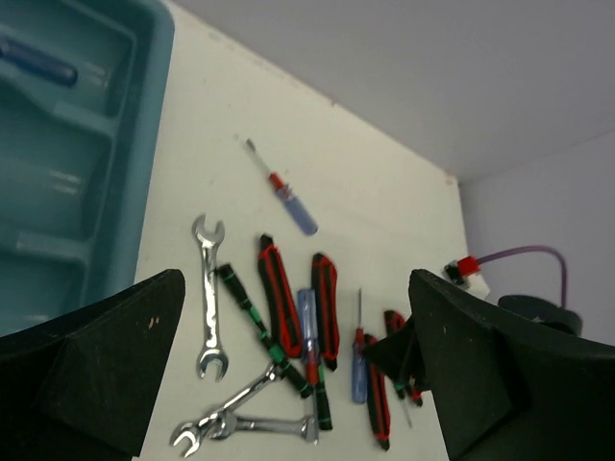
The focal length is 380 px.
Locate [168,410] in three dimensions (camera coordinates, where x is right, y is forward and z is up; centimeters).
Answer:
(-13.7, 35.9, -16.9)

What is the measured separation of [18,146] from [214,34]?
0.318 metres

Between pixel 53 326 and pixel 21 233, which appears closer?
pixel 53 326

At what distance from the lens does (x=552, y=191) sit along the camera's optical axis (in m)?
0.818

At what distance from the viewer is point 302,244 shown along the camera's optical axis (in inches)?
20.93

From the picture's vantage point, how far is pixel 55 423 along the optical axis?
7.5 cm

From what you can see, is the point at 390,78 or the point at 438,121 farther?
the point at 438,121

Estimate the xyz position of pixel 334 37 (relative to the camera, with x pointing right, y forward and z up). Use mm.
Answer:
(37, 551, 292)

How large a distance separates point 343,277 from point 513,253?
0.494 metres

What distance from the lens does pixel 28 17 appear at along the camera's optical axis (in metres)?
0.341

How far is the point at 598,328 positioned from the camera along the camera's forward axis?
27.56 inches

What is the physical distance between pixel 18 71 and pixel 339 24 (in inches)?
15.76

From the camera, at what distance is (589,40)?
1.824 ft

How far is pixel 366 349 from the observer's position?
1.617 ft

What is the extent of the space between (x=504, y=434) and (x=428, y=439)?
2.038 feet

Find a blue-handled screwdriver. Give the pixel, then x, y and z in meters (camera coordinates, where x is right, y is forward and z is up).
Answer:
(38, 63), at (-0.252, 0.344, 0.159)

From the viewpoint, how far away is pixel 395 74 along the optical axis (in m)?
0.619

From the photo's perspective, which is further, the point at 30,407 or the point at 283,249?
the point at 283,249
